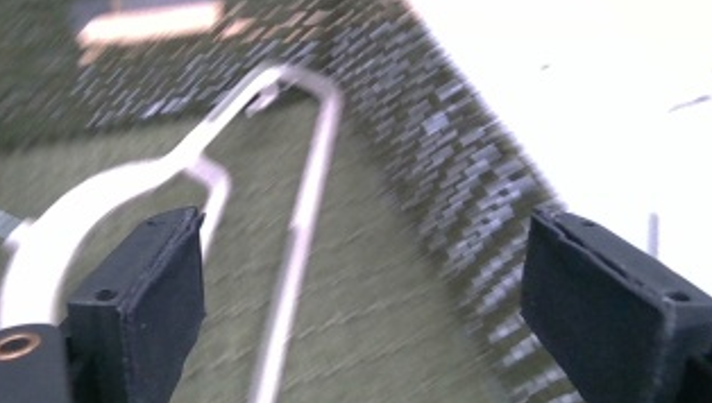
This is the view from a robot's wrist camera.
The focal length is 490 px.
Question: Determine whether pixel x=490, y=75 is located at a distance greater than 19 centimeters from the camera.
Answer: Yes.

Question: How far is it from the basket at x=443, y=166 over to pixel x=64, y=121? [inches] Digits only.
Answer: 9.7

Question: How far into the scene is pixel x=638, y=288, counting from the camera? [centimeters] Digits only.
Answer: 7.5

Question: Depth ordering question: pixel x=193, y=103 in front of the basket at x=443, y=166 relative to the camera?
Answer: No.

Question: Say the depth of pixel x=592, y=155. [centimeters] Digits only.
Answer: 39.7

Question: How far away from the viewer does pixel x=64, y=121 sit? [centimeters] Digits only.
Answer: 31.1

